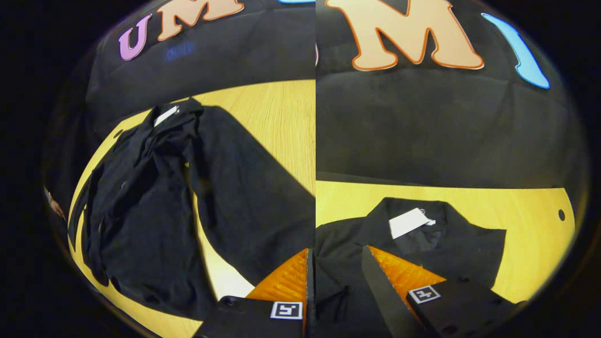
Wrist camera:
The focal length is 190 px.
Taking 1 meter as the threshold, is the spot at pixel (x=392, y=93) beyond it from the camera?
Answer:
no
Work out how far the spot at pixel (x=440, y=219) is from the camera's viewpoint. Give it in meters.
Answer:
roughly 0.270 meters
What is the distance between the camera and the spot at pixel (x=433, y=100) in meters?
Answer:
roughly 0.391 meters
What's the distance to the spot at pixel (x=461, y=137) from the camera position in meters?
Answer:
roughly 0.382 meters
What's farther from the viewpoint: the spot at pixel (x=338, y=130) or the spot at pixel (x=284, y=278)?
Answer:
the spot at pixel (x=338, y=130)
What's the depth of the spot at pixel (x=414, y=258) in this frame in meters?
Answer:
roughly 0.215 meters
Please determine how far apart the spot at pixel (x=414, y=258) and the spot at pixel (x=392, y=93) are. Give it in meters.
Answer:
roughly 0.466 meters
